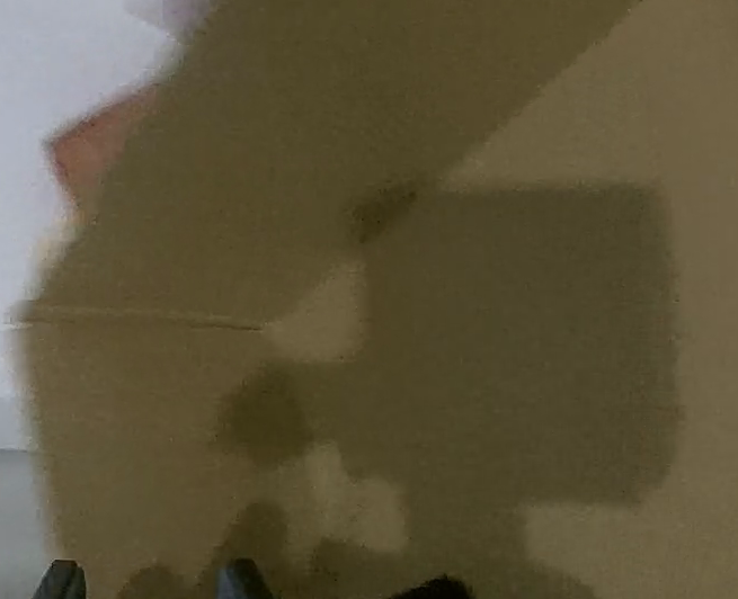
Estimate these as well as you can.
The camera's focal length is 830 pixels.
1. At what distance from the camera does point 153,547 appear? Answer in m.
0.269 metres
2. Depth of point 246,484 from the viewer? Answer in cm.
30.5 centimetres
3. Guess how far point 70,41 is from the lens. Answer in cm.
96.6 centimetres
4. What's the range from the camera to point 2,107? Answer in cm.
86.5 centimetres
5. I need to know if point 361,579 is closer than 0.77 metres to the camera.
yes
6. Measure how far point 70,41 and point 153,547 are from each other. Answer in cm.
85.7 centimetres
